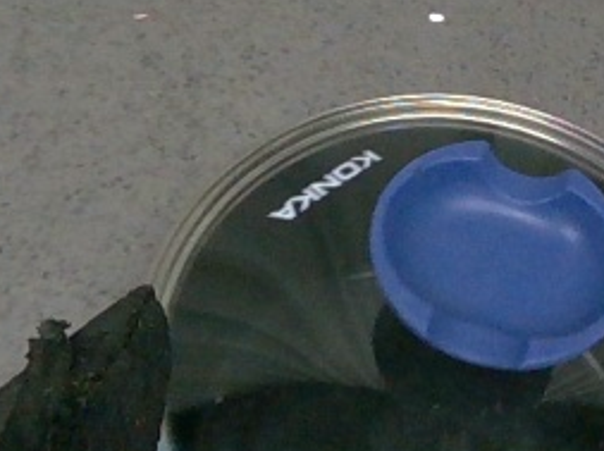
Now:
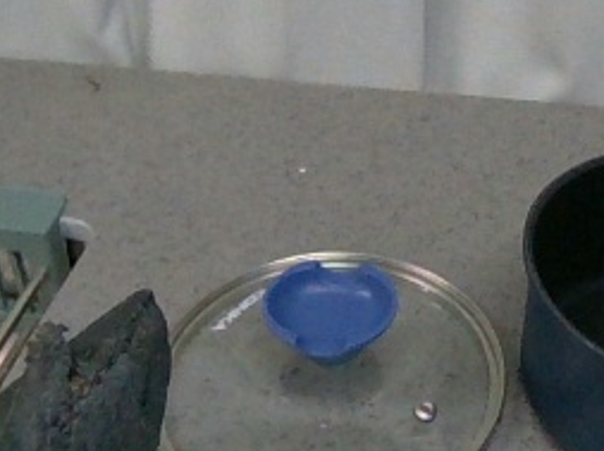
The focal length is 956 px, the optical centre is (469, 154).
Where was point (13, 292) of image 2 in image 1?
out of view
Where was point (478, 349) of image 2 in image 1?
hidden
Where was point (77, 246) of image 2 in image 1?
out of view
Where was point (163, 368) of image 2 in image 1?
on the gripper
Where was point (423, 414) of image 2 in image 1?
out of view
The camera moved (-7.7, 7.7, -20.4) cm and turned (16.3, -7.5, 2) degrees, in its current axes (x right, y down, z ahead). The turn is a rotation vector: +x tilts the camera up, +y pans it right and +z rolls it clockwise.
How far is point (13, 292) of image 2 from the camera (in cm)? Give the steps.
Same point in image 1: out of view, so can't triangulate
Depth ≈ 58.3 cm
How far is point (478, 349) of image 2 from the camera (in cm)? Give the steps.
Same point in image 1: hidden, so can't triangulate
Depth ≈ 49.4 cm
